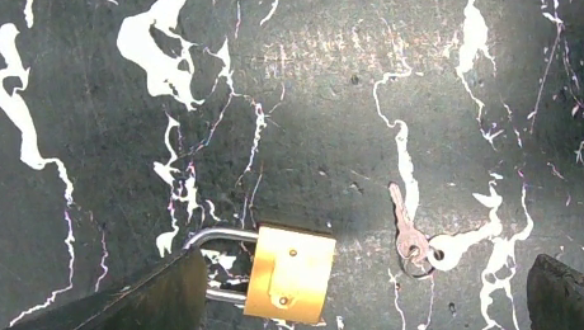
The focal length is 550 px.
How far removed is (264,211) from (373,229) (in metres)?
0.046

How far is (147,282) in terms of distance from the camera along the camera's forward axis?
0.121 metres

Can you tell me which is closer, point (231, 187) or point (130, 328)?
point (130, 328)

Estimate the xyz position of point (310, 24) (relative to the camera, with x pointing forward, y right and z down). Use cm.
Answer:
(22.1, 0.8, -5.5)

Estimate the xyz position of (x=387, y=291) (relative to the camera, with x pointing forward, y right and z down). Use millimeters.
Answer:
(234, 42, 55)

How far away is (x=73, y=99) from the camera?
0.717ft

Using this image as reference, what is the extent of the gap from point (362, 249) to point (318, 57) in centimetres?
8.1

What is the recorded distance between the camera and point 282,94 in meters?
0.223

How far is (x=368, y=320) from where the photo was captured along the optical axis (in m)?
0.235

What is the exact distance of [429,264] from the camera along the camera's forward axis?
23.4 centimetres

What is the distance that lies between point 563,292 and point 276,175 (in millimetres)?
133

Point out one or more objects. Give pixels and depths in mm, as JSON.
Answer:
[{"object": "small brass padlock", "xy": [290, 273], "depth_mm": 218}, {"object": "loose silver key", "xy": [410, 240], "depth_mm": 232}]

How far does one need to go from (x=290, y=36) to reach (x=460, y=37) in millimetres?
70

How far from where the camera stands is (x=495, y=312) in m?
0.239

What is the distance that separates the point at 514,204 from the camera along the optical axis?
234mm

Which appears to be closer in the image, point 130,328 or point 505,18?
point 130,328

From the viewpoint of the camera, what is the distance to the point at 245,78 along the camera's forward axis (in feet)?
0.726
